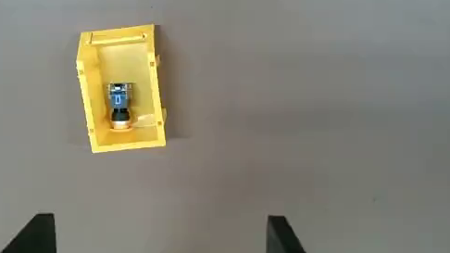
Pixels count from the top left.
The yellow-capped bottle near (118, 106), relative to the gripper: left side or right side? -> Left
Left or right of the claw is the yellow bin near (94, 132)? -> Left
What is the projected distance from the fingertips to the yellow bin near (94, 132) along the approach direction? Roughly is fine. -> Approximately 37 centimetres
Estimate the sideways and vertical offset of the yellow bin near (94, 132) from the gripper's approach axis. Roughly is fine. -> 13 centimetres left / 4 centimetres down
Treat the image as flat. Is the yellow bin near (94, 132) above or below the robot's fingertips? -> Above
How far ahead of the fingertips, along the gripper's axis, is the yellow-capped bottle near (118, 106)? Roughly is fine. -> Approximately 41 centimetres
